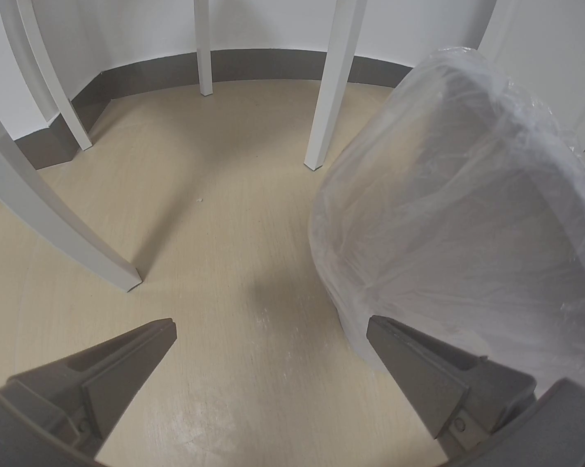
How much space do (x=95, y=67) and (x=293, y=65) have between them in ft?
1.886

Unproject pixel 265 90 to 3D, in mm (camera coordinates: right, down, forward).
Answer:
(-66, -394, 505)

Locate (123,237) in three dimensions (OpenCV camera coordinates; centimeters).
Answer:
(-23.7, 1.0, 24.6)

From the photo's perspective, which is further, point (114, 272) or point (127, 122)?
point (127, 122)

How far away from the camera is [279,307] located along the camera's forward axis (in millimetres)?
241

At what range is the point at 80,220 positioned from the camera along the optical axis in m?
0.130

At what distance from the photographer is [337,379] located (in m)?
0.210

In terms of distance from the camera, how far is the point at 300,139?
40.3cm

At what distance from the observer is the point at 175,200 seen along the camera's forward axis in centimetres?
28.9

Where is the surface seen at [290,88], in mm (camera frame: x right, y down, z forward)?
(3, -410, 525)

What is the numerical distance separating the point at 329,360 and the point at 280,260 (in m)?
0.133

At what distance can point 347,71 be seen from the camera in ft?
0.718

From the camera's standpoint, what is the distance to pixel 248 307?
235 mm

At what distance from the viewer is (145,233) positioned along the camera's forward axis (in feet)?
0.837

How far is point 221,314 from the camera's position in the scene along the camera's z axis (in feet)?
0.742

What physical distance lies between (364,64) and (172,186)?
2.315ft

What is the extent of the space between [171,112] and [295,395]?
580 mm

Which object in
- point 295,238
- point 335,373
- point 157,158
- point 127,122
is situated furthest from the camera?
point 127,122

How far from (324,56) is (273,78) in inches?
6.95

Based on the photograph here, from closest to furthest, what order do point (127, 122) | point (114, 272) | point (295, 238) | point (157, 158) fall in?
point (114, 272)
point (295, 238)
point (157, 158)
point (127, 122)

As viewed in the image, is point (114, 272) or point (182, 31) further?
point (182, 31)

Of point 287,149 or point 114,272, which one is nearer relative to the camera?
point 114,272

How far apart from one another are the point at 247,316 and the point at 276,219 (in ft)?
0.447
